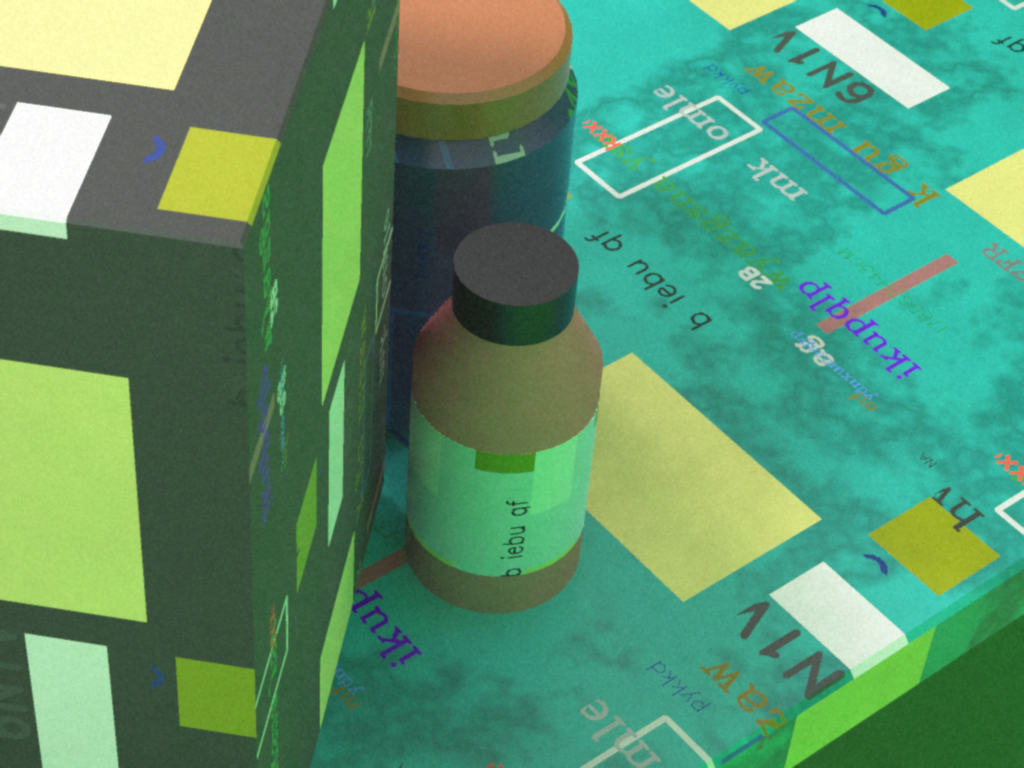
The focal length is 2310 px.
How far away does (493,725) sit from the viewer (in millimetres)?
578

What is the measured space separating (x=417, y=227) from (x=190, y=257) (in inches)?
8.33

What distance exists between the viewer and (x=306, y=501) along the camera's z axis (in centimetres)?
48.9

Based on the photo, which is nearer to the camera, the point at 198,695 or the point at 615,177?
the point at 198,695

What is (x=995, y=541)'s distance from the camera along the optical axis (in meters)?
0.633

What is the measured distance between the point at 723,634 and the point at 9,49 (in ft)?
0.895

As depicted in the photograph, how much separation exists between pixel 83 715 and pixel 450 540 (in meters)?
0.140

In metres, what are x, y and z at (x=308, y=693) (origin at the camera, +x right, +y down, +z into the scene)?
(-0.048, 0.072, 0.539)

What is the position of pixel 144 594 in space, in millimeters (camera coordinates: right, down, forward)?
(-70, 40, 441)

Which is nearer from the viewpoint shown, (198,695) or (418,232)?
(198,695)

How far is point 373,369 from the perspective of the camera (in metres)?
0.571

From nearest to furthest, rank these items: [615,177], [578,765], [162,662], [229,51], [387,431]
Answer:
1. [229,51]
2. [162,662]
3. [578,765]
4. [387,431]
5. [615,177]

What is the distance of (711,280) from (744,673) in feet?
0.497

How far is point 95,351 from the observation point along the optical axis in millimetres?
397

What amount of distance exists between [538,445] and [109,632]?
14.3 centimetres

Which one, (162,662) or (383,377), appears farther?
(383,377)

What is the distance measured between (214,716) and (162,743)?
1.6 centimetres

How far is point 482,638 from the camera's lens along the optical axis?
0.597 meters

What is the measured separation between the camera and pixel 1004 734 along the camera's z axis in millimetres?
1102

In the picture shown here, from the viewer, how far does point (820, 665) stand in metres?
0.598

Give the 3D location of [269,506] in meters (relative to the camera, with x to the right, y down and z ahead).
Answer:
(-0.046, 0.023, 0.441)

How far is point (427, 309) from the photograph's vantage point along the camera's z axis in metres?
0.607

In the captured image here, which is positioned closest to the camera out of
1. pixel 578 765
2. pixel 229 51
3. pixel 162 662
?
pixel 229 51
